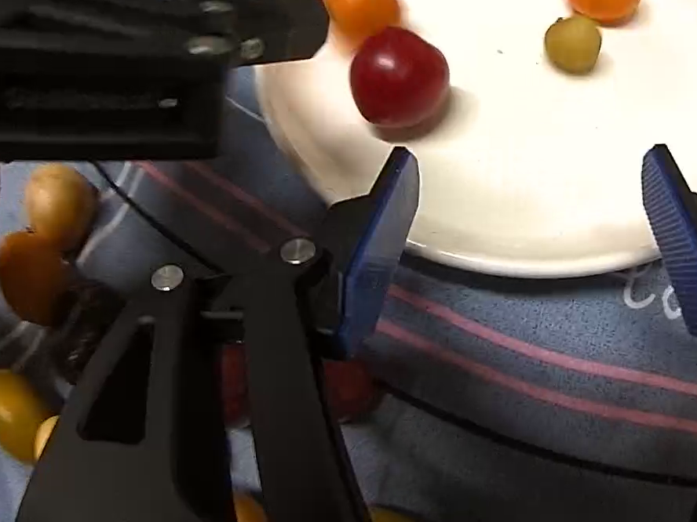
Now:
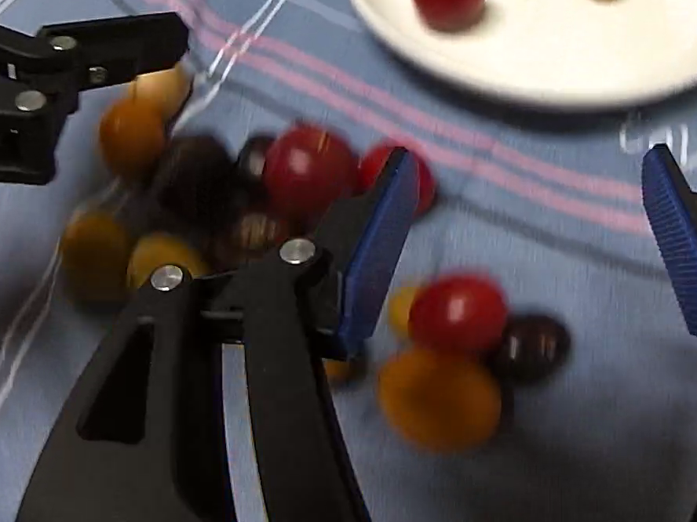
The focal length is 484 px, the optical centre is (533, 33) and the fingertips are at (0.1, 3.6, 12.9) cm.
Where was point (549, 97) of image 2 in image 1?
[527, 263]
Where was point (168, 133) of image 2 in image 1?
[73, 265]
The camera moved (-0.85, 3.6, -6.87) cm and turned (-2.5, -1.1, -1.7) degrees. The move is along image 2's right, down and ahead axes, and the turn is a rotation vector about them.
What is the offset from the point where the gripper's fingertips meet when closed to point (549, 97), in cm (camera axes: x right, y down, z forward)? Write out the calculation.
In image 1: (527, 263)
Lens distortion: too large to triangulate
Depth ≈ 20.1 cm
Right of the camera = (x − centre x) × depth ÷ focal length = (549 − 533) × 20.1 ÷ 484 = 0.7 cm
Down from the camera = (y − centre y) × depth ÷ focal length = (97 − 33) × 20.1 ÷ 484 = 2.7 cm
From the fingertips = (right, down, depth) − fingertips = (0.7, 2.7, 20.1) − (0.1, 3.6, 12.9) = (0.6, -0.9, 7.2) cm
Would the fingertips close on that exact spot? no
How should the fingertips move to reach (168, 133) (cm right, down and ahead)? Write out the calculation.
In image 1: (73, 265)
Lens distortion: too large to triangulate
Depth ≈ 19.0 cm
Right of the camera ≈ -18.5 cm
Down from the camera ≈ 5.1 cm
From the fingertips = (right, down, depth) − fingertips = (-18.5, 5.1, 19.0) − (0.1, 3.6, 12.9) = (-18.6, 1.5, 6.1) cm
Would the fingertips close on that exact spot? no
